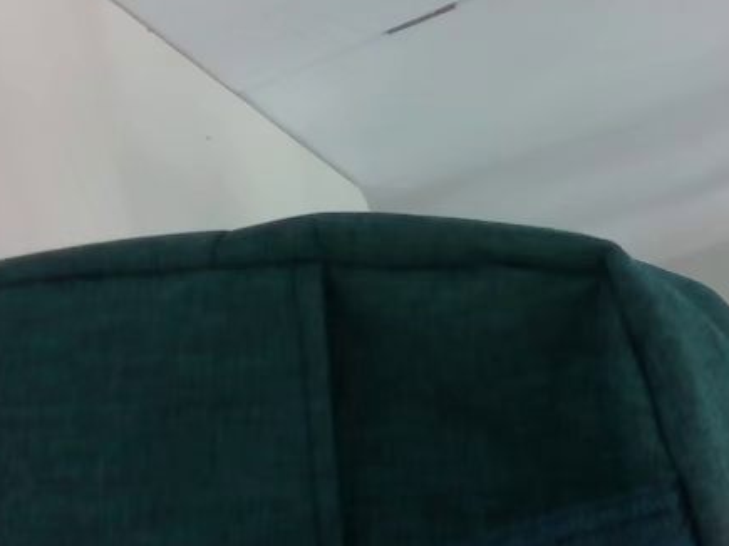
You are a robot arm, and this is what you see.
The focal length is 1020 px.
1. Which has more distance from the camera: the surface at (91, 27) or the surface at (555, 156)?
The surface at (555, 156)
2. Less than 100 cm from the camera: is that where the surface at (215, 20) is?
Yes
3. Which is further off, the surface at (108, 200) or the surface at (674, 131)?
The surface at (674, 131)
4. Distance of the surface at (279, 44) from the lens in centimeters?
60.6 cm
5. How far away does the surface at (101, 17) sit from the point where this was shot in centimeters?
50.8 cm
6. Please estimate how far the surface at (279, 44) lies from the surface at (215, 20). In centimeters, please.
5.0 cm
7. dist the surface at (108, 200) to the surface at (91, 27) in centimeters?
9.7 cm
